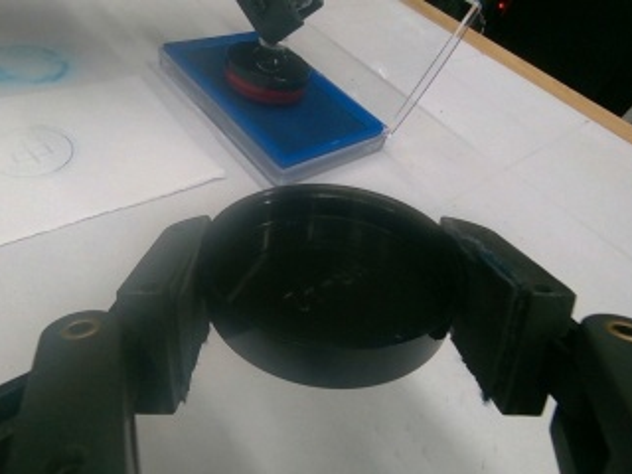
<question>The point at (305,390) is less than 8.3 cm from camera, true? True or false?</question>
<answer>false</answer>
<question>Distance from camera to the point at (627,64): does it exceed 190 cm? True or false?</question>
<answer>false</answer>
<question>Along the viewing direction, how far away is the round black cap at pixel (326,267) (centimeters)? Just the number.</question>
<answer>12</answer>
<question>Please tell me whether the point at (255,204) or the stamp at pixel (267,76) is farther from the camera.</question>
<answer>stamp at pixel (267,76)</answer>
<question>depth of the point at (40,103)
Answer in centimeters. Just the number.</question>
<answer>23</answer>
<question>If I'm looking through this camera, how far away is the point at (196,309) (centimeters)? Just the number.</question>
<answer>8</answer>
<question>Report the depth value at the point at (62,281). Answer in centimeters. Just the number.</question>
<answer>17</answer>
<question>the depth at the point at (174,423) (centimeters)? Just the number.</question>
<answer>14</answer>
